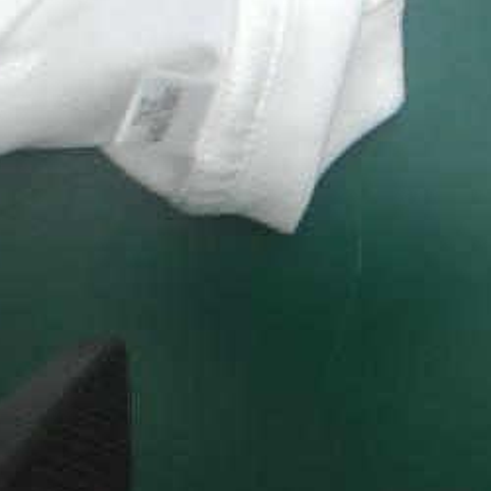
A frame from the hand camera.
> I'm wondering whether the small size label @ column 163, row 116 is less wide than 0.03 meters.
yep
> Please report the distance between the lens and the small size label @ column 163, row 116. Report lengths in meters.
0.177
